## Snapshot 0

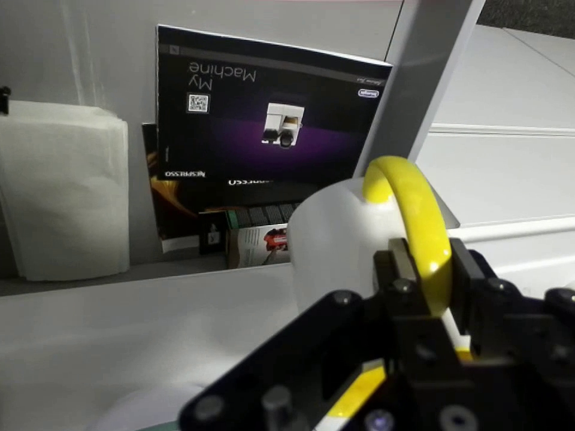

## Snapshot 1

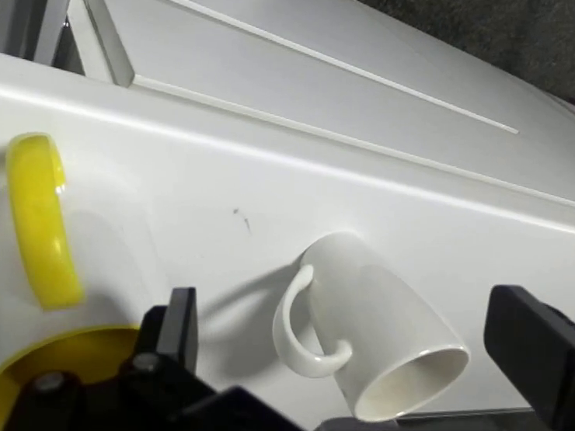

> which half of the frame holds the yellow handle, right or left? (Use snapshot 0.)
right
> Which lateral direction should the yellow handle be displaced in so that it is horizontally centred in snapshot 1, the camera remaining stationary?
right
